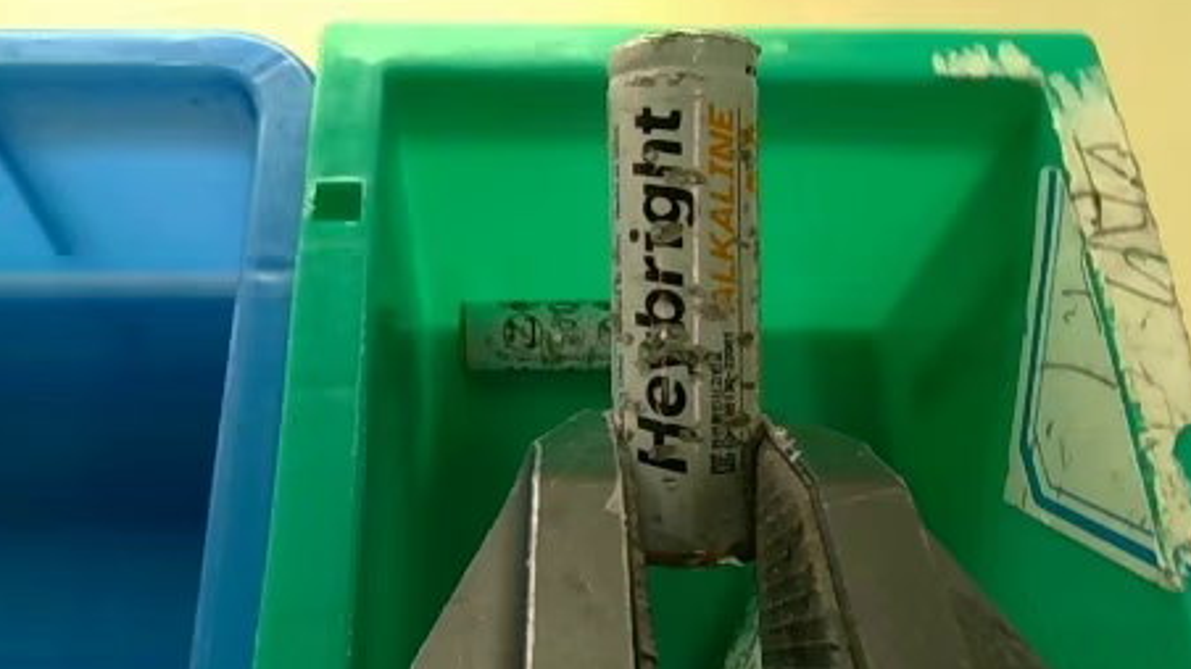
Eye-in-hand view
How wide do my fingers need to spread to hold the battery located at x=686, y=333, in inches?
about 0.5 inches
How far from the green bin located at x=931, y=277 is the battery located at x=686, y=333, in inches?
about 4.6 inches
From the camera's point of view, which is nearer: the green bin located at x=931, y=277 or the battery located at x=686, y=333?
the battery
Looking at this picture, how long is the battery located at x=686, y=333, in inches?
about 1.9 inches
